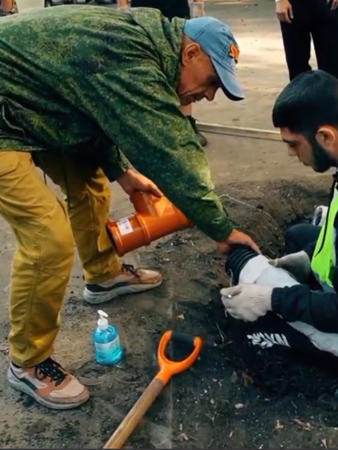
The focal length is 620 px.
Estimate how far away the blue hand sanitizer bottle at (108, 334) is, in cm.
263.1
